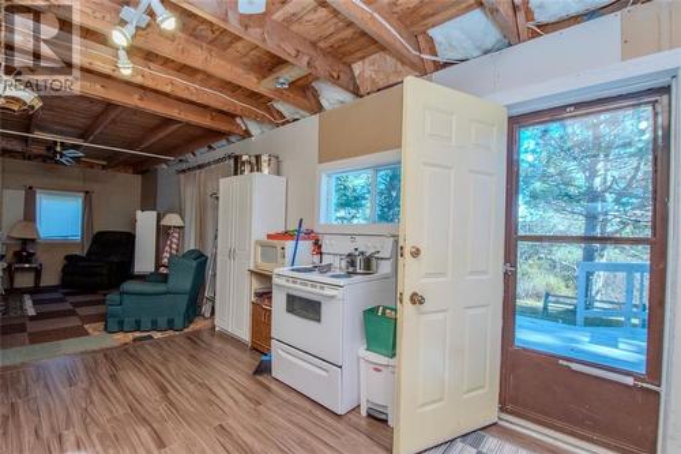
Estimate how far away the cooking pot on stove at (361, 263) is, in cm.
272.9
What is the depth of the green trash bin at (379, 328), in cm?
230.1
